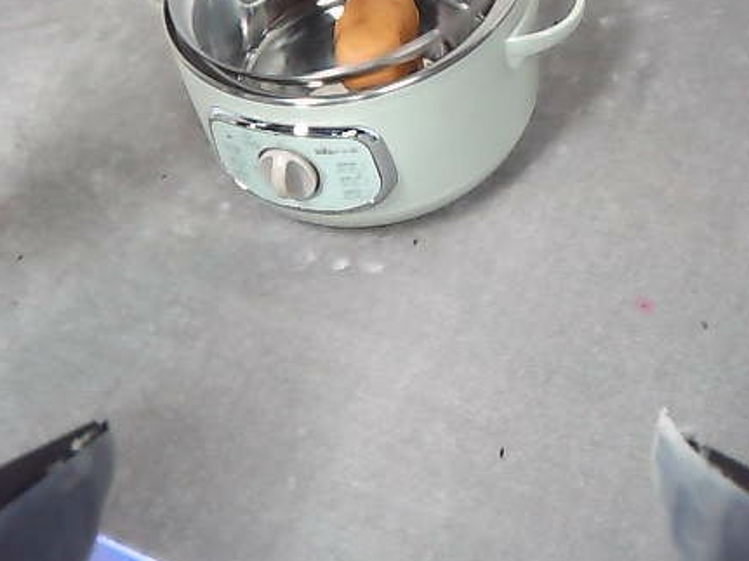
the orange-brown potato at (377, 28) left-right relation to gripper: Left.
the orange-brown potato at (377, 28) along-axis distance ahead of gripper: 43.3 cm.
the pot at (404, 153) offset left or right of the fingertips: 0.3 cm right.
